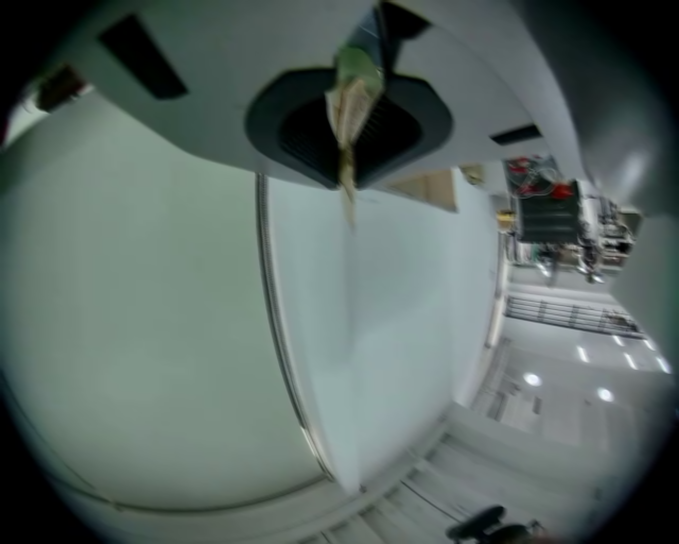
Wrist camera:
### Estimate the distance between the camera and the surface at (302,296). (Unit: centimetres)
25.1

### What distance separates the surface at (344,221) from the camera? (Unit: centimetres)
29.6

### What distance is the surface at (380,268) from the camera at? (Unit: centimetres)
37.7

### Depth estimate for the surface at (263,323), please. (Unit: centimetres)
38.1

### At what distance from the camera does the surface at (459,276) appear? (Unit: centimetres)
70.5

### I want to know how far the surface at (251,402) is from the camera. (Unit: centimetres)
36.4

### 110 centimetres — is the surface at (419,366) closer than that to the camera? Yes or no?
yes

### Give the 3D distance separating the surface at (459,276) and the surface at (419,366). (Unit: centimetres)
47.9

